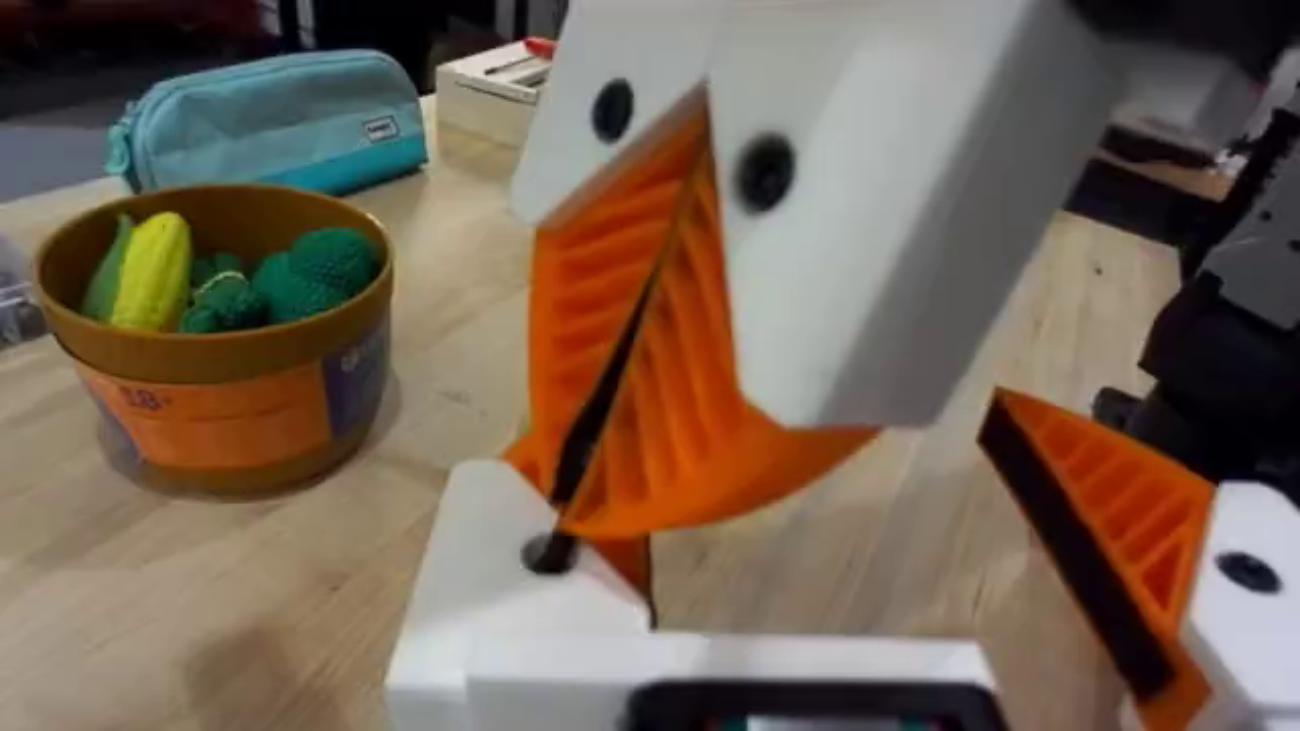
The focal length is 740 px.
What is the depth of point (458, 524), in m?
0.127
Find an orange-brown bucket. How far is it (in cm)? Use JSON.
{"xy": [214, 394], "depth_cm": 29.8}
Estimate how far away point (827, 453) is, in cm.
12.8
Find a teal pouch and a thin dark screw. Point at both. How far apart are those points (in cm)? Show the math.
Teal pouch: at (275, 112), depth ≈ 52.1 cm
Thin dark screw: at (606, 409), depth ≈ 16.0 cm
Difference in the image plane ≈ 31.6 cm
Depth difference = 52.1 - 16.0 = 36.1 cm
Straight-line distance = sqrt(difference in the image plane^2 + depth difference^2) = sqrt(31.6^2 + 36.1^2) = 48.0 cm
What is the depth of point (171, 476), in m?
0.336
